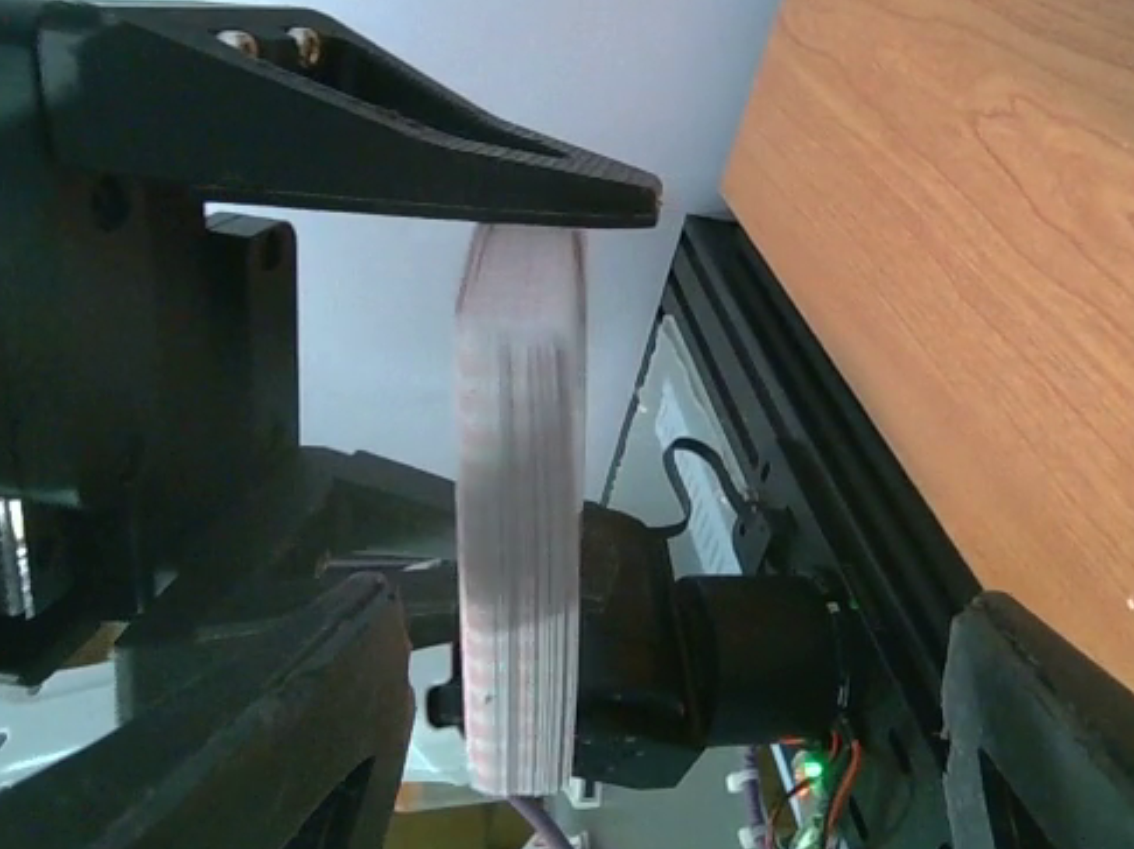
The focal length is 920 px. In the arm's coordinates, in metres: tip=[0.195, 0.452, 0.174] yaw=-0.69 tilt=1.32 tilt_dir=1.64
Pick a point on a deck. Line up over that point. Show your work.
Deck: pixel (516, 502)
Where the gripper would land: right of the image
Offset right in the image ~ -0.004 m
Offset up in the image ~ 0.014 m
Image right, in the arm's axes = (cos(yaw), sin(yaw)) = (cos(-0.69), sin(-0.69)) = (0.771, -0.637)
Image up, in the arm's axes = (-sin(yaw), cos(yaw)) = (0.637, 0.771)
Move = offset right * image right + offset up * image up = -0.004 * (0.771, -0.637) + 0.014 * (0.637, 0.771) = (0.006, 0.013) m
Target = tip + move = (0.195, 0.452) + (0.006, 0.013) = (0.201, 0.465) m
Distance to move = sqrt(0.006**2 + 0.013**2) = 0.014 m
Lined up to begin with (within 0.02 m)? 0.014 < 0.02, so yes
